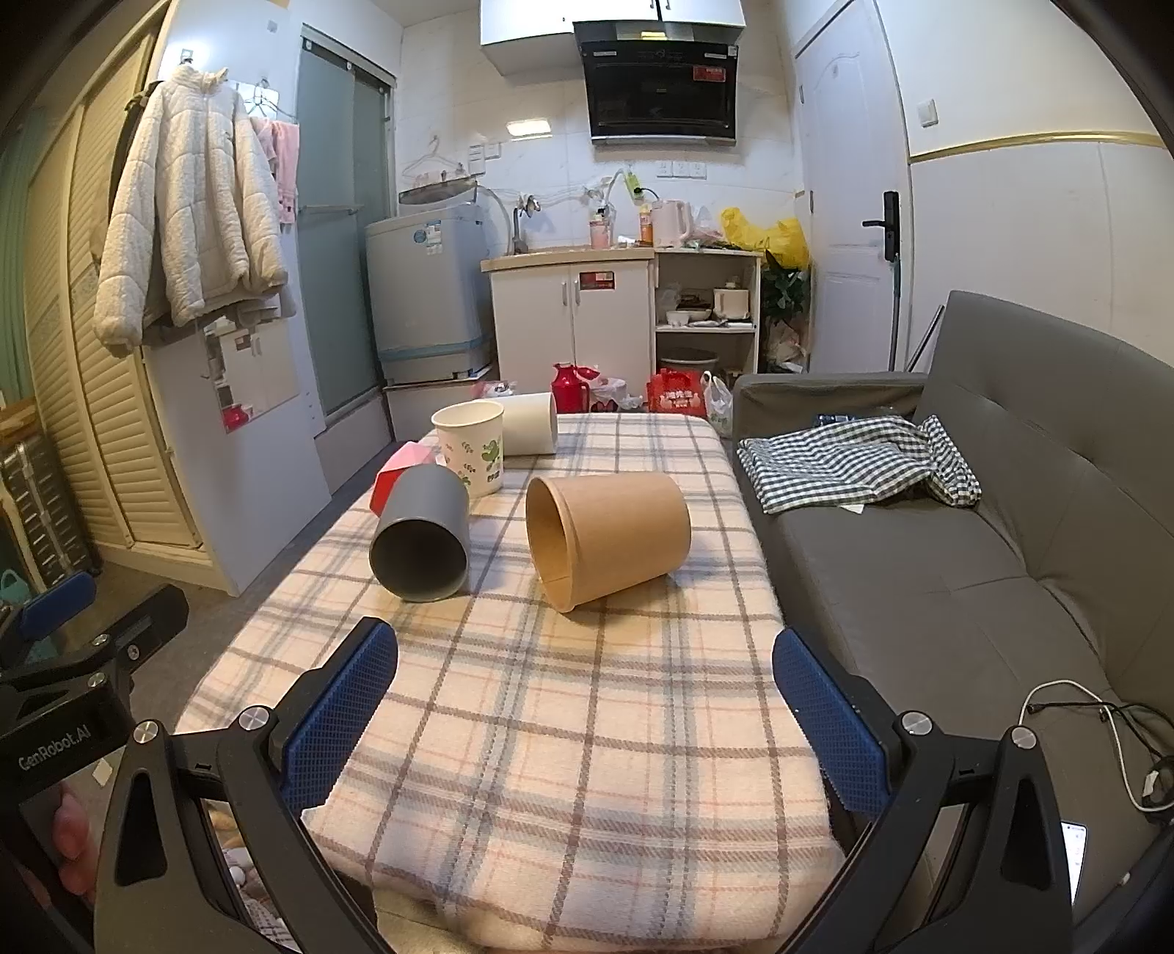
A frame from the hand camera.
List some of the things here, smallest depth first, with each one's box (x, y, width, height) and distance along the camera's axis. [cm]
1. checkered cloth: [179, 414, 663, 537]; 18.8 cm
2. brown paper cup: [526, 473, 165, 140]; 25.8 cm
3. gray cup: [370, 464, 100, 138]; 35.0 cm
4. white paper cup: [431, 399, 73, 100]; 40.5 cm
5. white paper cup: [492, 392, 66, 64]; 49.0 cm
6. checkered cloth: [737, 415, 244, 99]; 79.3 cm
7. red kettle: [551, 363, 39, 51]; 168.9 cm
8. washing machine: [366, 179, 129, 206]; 176.8 cm

